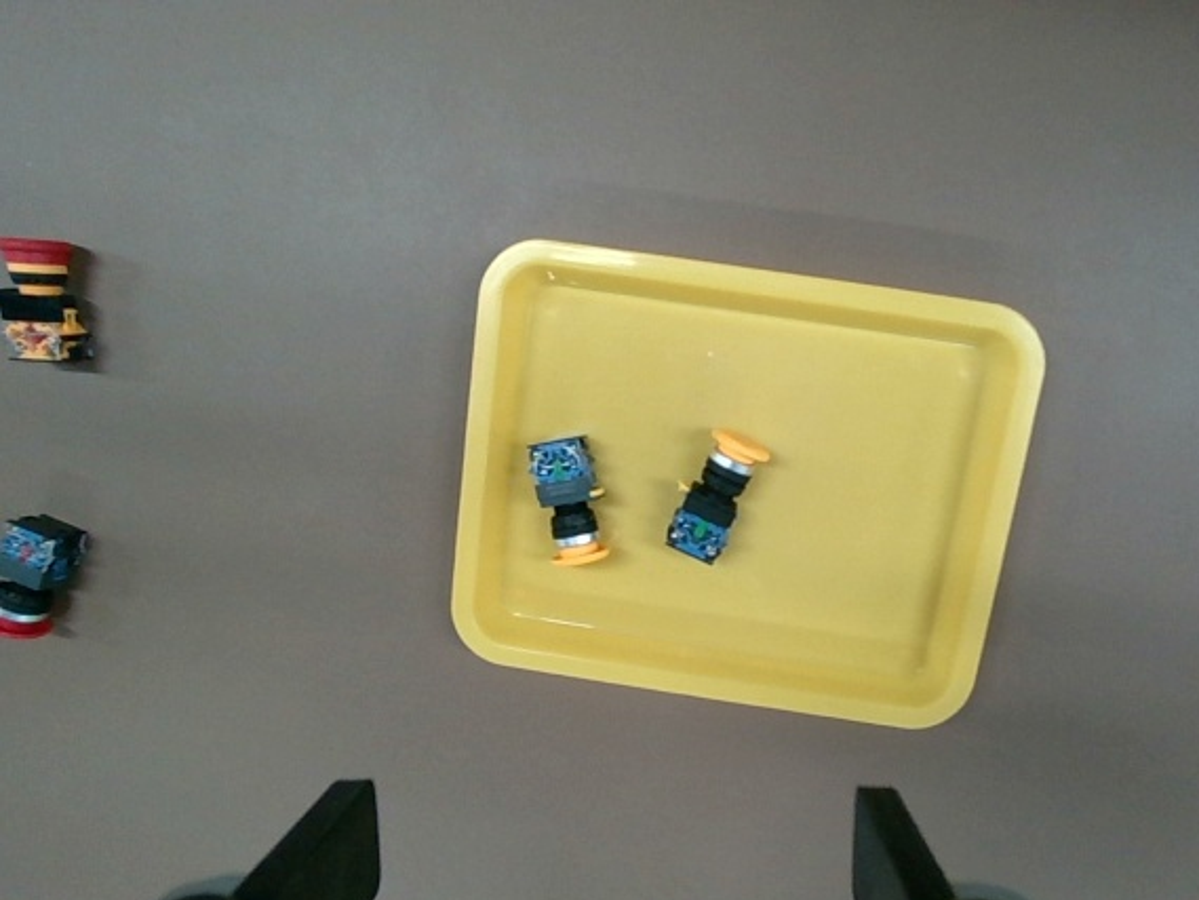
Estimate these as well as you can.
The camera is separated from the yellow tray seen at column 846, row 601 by 52.9 centimeters.
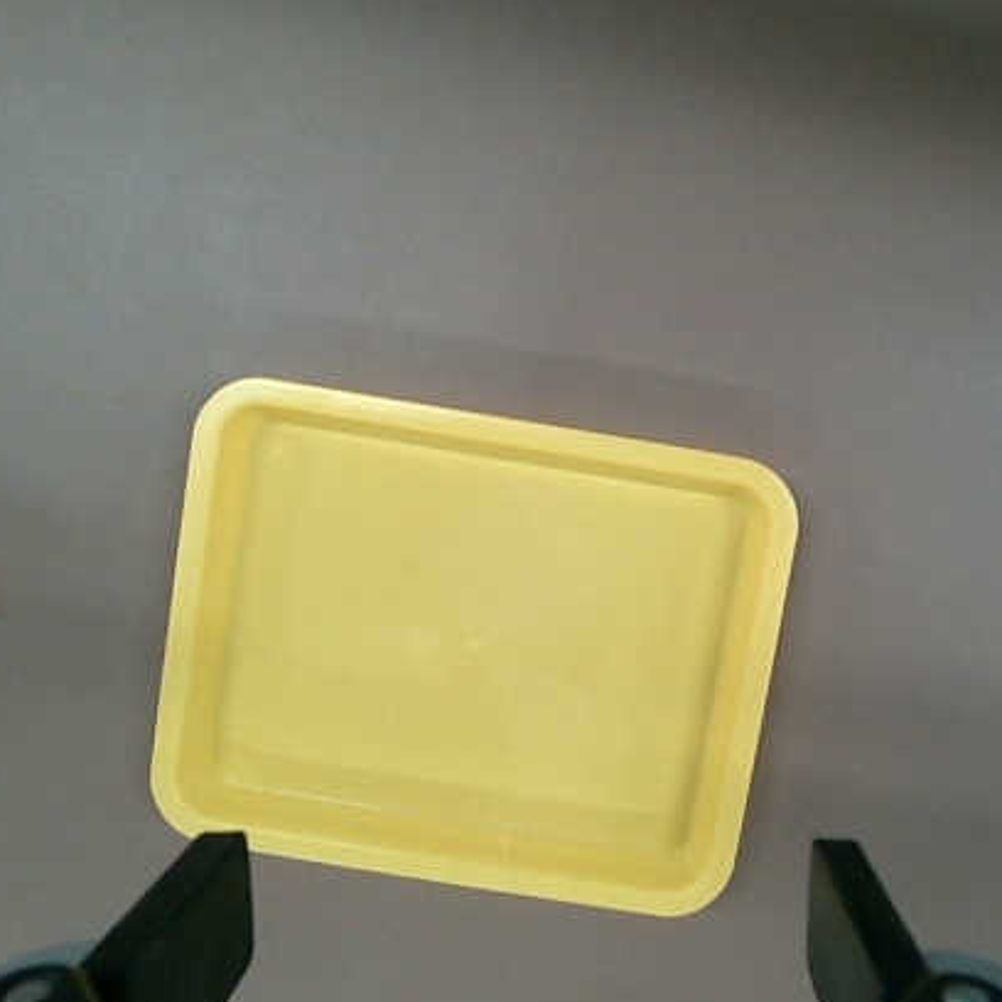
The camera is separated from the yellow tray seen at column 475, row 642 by 55.1 centimeters.
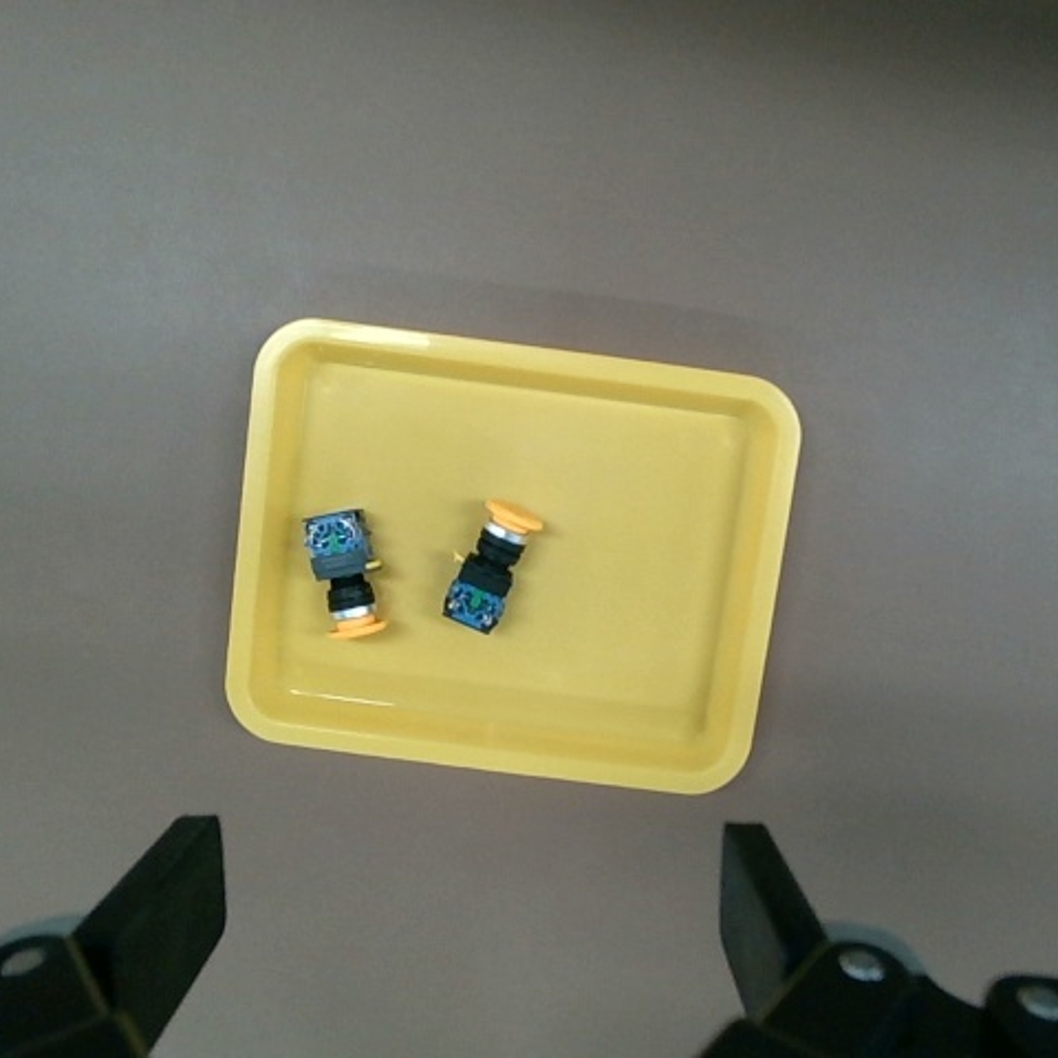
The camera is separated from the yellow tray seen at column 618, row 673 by 55.9 centimeters.
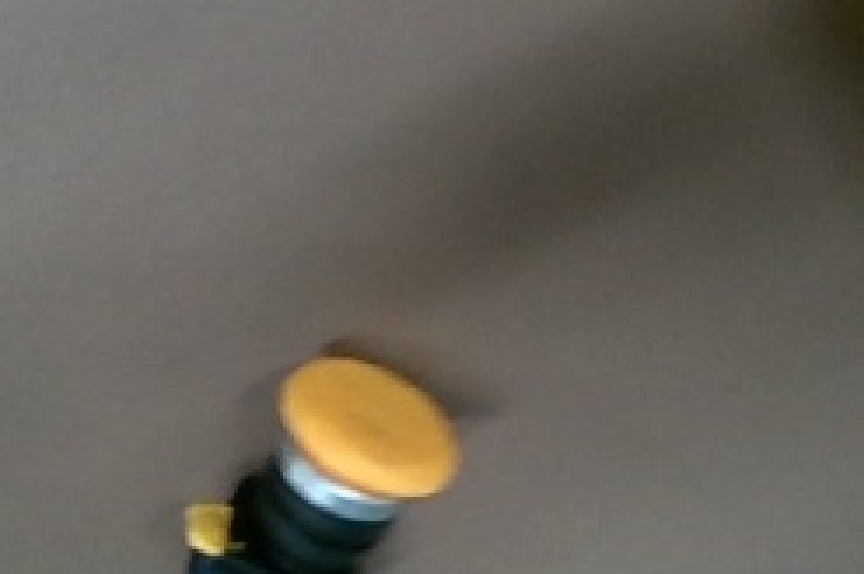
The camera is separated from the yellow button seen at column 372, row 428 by 27.3 centimeters.
